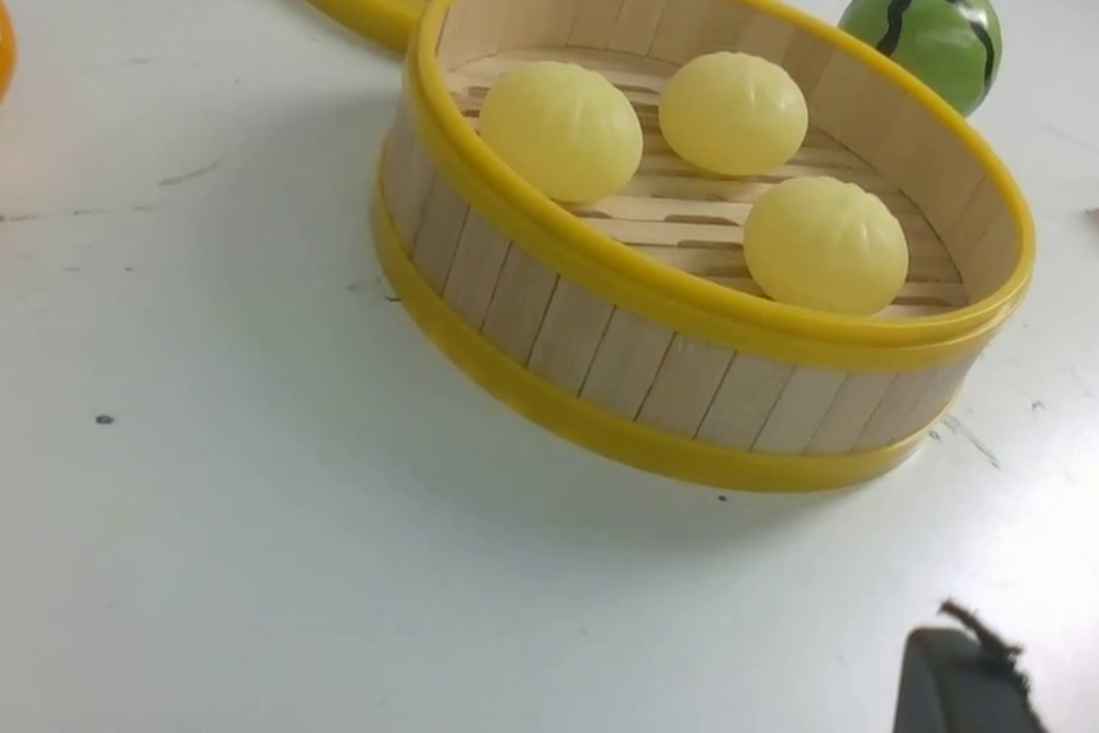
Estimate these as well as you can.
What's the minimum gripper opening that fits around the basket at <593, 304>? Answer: 19.4 cm
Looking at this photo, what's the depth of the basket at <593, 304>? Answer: 35.4 cm
